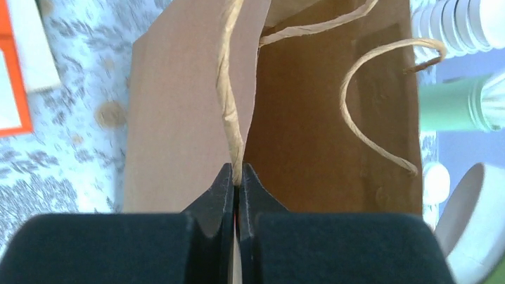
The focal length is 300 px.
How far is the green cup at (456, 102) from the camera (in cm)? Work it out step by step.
Actual span ≈ 9.8 cm
Edge pixels: (454, 81), (460, 130)
Apparent span = sqrt((460 - 454)^2 + (130 - 81)^2) = 49 px
Distance = focal length * actual span / apparent span = 300 * 9.8 / 49 = 60.0 cm
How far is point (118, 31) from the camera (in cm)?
41.6
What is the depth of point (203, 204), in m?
0.089
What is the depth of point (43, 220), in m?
0.033
